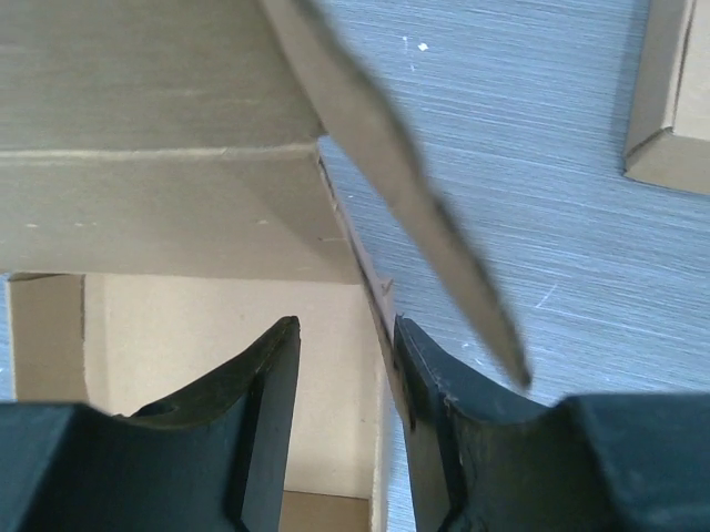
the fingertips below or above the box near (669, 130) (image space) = below
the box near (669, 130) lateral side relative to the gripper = right
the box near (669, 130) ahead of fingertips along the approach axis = 21 centimeters
